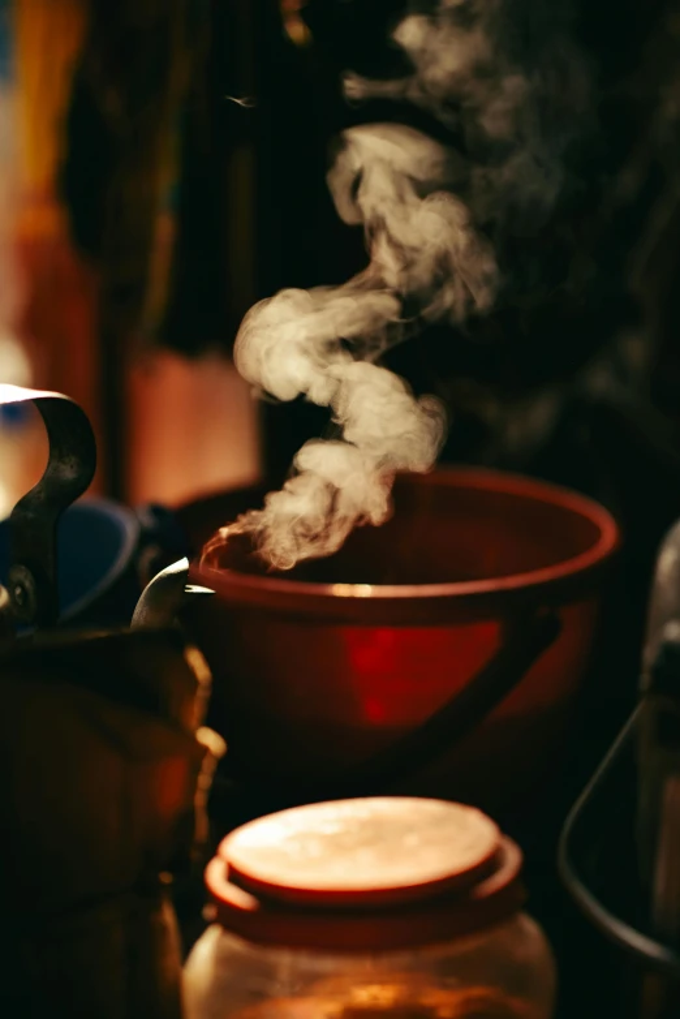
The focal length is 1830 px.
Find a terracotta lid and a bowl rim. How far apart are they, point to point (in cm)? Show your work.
Terracotta lid: pixel (365, 876), depth ≈ 71.7 cm
Bowl rim: pixel (444, 592), depth ≈ 86.8 cm
Difference across the image ≈ 11.2 cm
Depth difference = 86.8 - 71.7 = 15.1 cm
Total distance = √(difference across the image² + depth difference²) = √(11.2² + 15.1²) = 18.8 cm
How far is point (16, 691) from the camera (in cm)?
67.4
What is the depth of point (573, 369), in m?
1.271
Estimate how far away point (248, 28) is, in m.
1.192
